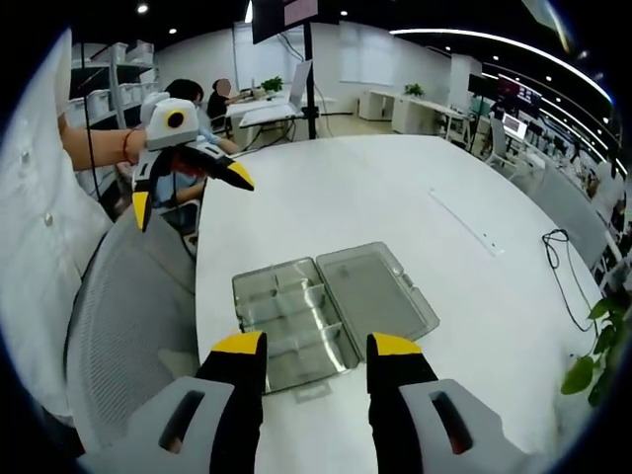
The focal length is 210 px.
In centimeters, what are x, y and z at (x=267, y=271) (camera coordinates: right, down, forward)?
(-6.7, 4.0, 27.3)

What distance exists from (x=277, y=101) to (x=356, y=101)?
304.0 cm

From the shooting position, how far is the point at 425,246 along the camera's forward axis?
0.355 metres

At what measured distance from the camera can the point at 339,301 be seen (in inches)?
10.09

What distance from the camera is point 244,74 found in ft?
10.765

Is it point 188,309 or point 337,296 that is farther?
point 188,309

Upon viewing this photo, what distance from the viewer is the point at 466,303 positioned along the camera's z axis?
26.4 cm

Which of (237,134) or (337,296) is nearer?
(337,296)

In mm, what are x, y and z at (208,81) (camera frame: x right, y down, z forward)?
(-2301, -3415, 3021)

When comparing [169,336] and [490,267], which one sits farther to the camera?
[490,267]

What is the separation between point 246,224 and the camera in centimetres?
41.0

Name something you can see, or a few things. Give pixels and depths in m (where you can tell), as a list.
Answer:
- box [332, 301]: 0.245 m
- mesh chair [128, 325]

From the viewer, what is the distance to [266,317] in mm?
264

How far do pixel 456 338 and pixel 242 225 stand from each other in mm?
432

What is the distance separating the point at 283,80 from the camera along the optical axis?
3571mm

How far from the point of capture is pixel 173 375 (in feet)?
0.611

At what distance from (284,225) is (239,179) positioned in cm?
16.4

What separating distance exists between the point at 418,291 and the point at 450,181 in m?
0.492
